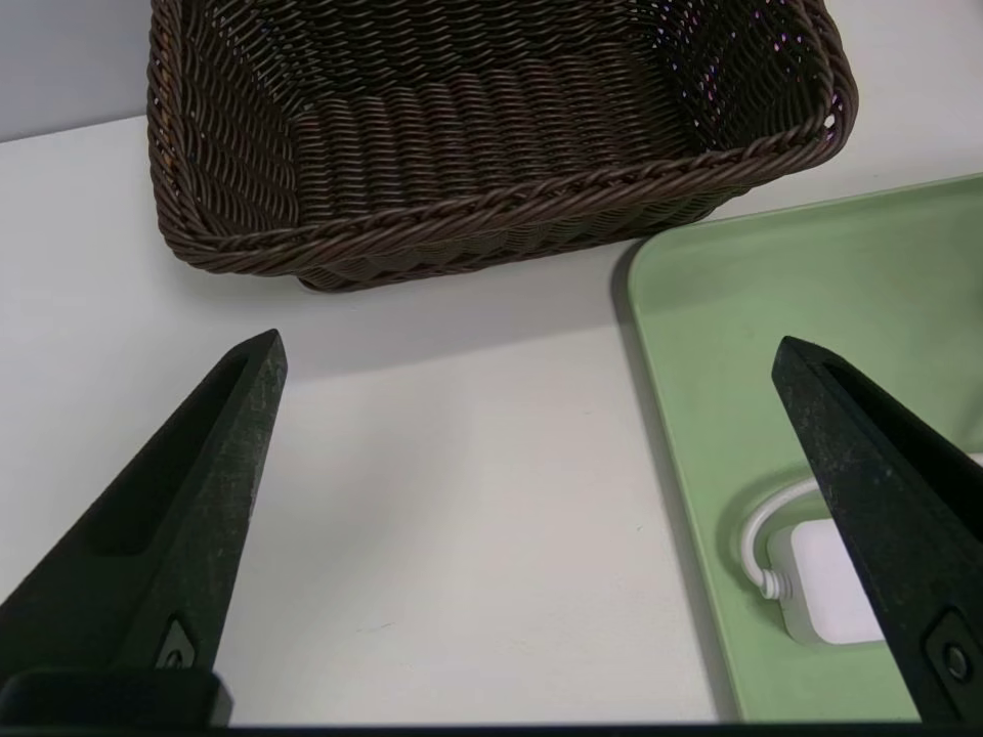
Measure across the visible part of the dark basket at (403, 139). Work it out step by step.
True size ≈ 29.2 cm
Edges: (151, 145), (842, 145)
Size in pixels = 842 - 151 = 691 px
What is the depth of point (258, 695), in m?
0.297
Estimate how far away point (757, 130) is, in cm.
31.5
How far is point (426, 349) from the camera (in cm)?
35.4
